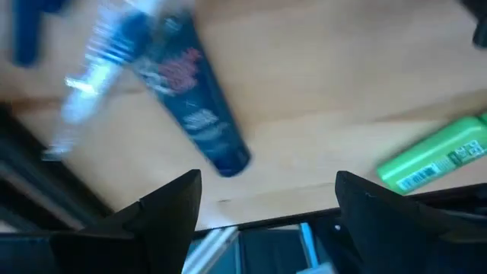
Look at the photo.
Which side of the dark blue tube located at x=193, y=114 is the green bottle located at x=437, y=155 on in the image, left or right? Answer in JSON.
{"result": "right"}

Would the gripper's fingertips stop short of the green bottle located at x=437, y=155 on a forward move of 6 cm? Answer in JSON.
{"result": true}

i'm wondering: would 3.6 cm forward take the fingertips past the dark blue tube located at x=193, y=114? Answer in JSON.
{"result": false}

